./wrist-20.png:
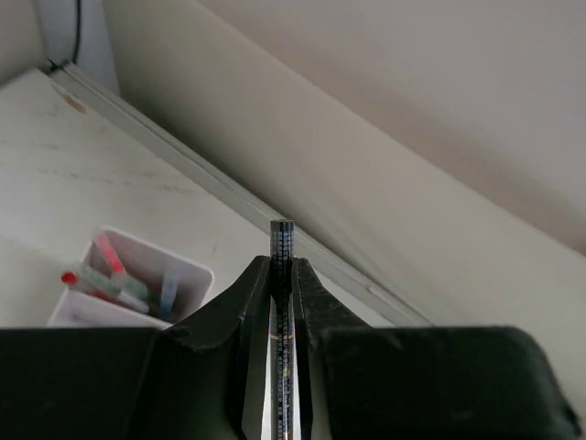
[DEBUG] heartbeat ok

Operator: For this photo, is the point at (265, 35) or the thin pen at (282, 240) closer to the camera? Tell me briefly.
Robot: the thin pen at (282, 240)
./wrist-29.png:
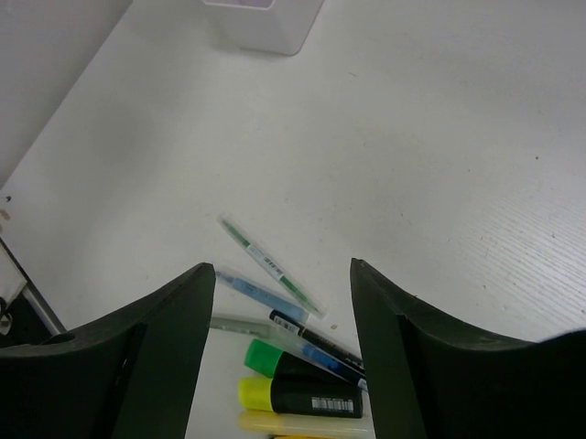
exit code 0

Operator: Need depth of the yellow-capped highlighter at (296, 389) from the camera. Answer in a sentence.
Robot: That's 29 centimetres.
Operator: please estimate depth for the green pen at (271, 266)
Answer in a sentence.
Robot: The depth is 35 centimetres.
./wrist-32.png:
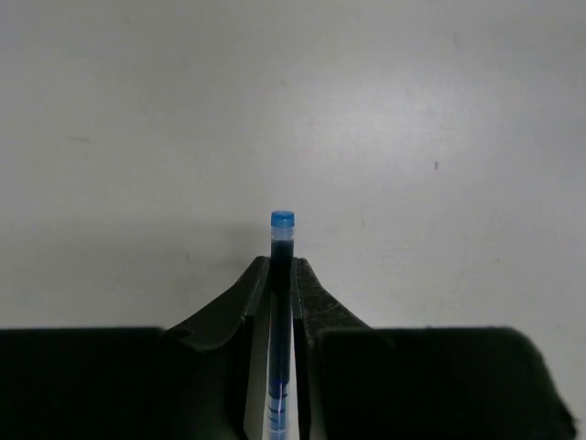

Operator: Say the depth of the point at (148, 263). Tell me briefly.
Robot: 19 centimetres or so.
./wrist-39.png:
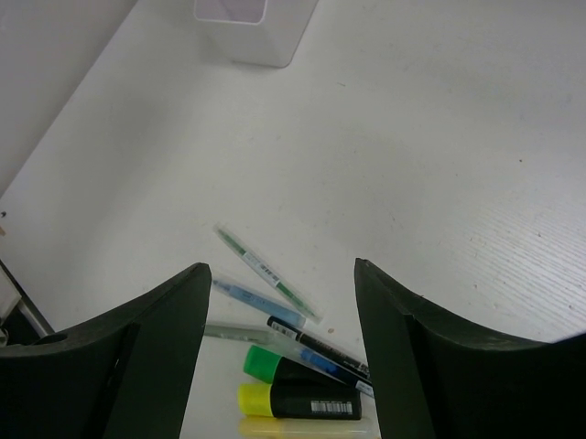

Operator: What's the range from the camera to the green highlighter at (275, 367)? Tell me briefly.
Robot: Approximately 31 centimetres.
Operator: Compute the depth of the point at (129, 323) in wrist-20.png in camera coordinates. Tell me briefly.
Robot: Around 28 centimetres.
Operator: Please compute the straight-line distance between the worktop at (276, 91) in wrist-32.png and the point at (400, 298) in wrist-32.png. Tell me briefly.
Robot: About 13 centimetres apart.
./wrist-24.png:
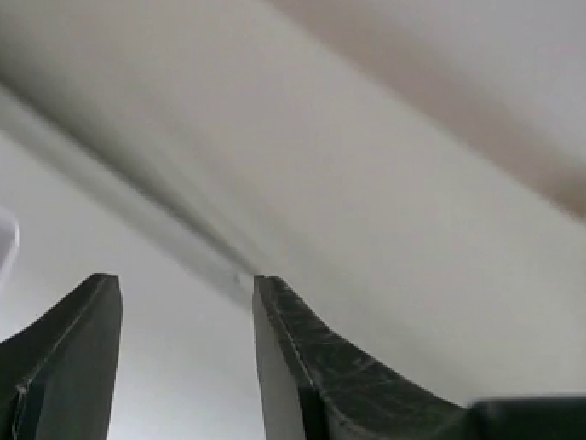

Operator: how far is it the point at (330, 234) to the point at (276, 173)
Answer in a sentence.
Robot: That's roughly 8 centimetres.
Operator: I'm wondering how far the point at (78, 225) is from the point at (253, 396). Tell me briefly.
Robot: 21 centimetres or so.
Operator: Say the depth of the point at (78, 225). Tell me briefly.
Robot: Close to 50 centimetres.
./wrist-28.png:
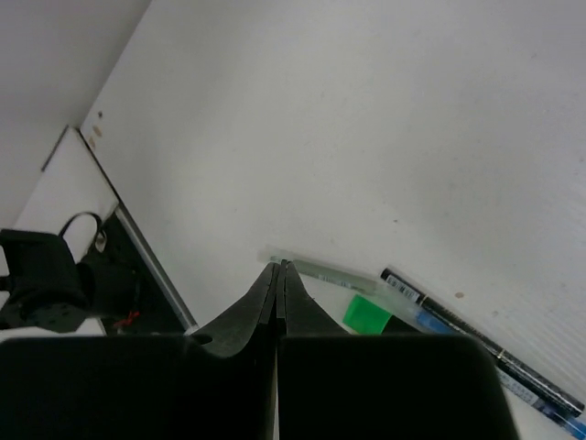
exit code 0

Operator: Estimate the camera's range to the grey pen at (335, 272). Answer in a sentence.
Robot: It's 30 centimetres away.
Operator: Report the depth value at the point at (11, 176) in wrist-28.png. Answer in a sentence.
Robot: The depth is 56 centimetres.
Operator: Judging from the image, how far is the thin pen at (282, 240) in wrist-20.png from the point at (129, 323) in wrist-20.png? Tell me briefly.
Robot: roughly 20 centimetres
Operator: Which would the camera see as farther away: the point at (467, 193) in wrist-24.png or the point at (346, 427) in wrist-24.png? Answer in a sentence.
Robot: I'd go with the point at (467, 193) in wrist-24.png.
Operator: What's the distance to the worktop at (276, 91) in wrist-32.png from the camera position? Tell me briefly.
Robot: Roughly 19 centimetres.
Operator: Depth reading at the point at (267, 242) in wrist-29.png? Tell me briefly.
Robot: 36 centimetres.
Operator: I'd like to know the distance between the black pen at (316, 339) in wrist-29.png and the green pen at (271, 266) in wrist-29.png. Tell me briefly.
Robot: Best guess: 8 centimetres.
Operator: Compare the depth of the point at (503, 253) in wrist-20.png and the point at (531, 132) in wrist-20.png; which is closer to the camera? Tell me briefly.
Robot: The point at (531, 132) in wrist-20.png, it seems.
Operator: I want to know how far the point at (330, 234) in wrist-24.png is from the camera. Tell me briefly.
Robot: 57 centimetres.
